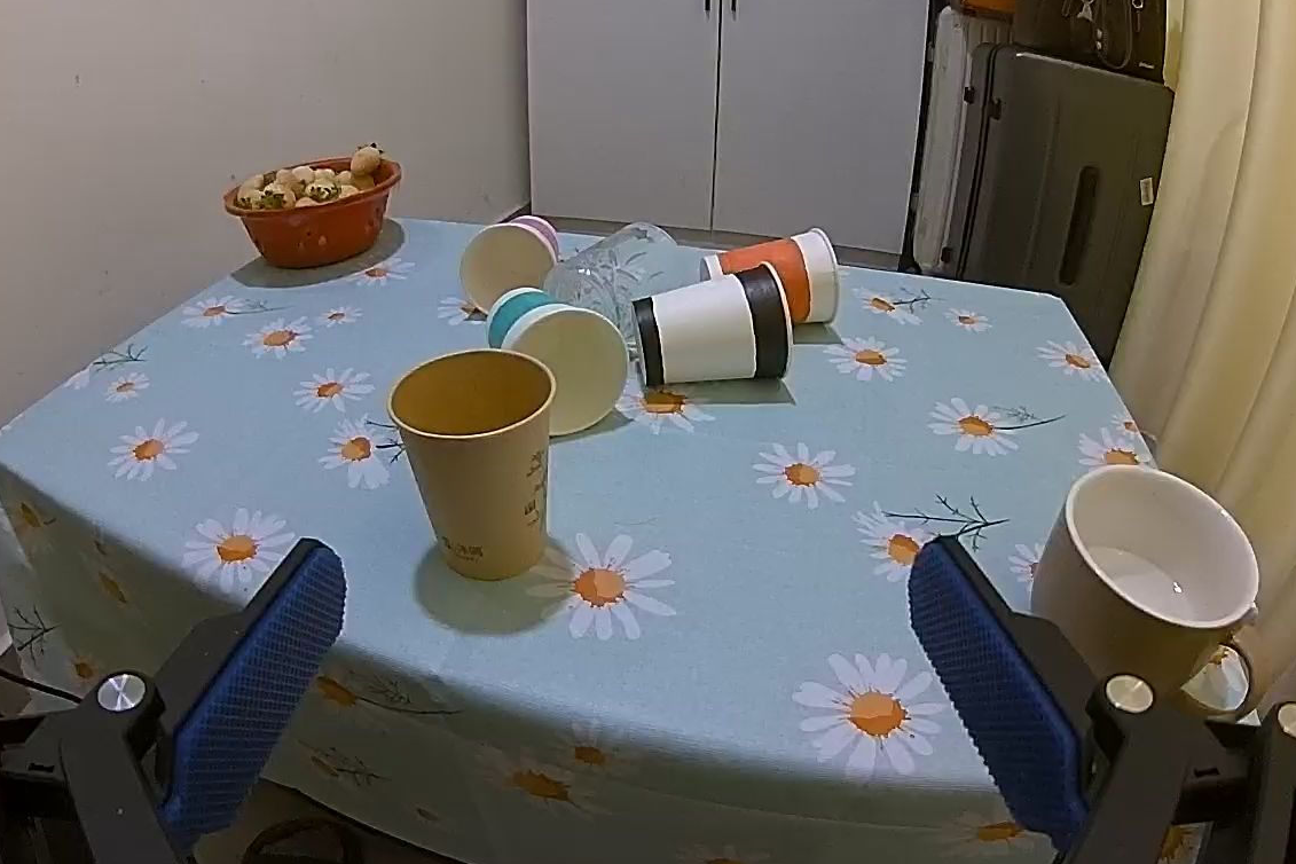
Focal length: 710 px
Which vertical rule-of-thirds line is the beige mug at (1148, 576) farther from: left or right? left
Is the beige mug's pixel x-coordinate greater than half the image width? yes
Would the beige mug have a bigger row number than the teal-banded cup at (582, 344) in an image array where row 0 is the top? yes
